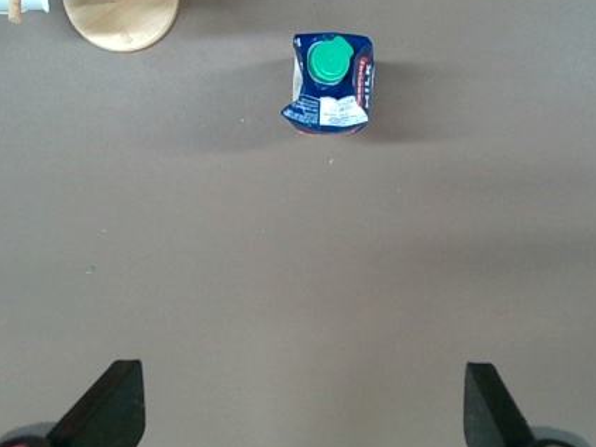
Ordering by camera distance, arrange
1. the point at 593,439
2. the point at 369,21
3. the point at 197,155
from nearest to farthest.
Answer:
the point at 369,21 < the point at 197,155 < the point at 593,439

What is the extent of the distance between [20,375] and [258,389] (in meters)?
0.292

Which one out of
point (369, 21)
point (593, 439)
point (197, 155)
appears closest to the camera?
point (369, 21)

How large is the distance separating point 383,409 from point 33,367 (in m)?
0.432

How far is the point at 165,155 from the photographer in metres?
0.630

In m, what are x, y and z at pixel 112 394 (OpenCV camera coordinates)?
(-0.044, 0.041, 0.137)

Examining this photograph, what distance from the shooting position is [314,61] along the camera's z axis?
15.95 inches

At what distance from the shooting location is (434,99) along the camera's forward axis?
59.5cm

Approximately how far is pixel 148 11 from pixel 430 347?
50.0 centimetres

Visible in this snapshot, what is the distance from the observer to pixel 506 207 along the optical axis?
0.615m

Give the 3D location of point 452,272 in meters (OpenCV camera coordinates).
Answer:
(0.183, 0.058, 0.636)

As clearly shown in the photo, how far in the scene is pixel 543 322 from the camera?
641mm

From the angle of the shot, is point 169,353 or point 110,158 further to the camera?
point 169,353

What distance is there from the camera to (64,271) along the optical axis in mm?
669

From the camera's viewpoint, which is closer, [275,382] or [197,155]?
[197,155]

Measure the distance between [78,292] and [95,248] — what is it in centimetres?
5.9

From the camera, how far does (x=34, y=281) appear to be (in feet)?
2.212

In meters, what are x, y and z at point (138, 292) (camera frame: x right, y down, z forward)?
(-0.187, 0.081, 0.668)

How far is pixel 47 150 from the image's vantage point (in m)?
0.638

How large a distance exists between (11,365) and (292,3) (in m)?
0.547

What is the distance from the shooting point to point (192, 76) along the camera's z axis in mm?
609

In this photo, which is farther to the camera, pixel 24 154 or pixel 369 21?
pixel 24 154

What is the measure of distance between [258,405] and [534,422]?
0.342 meters
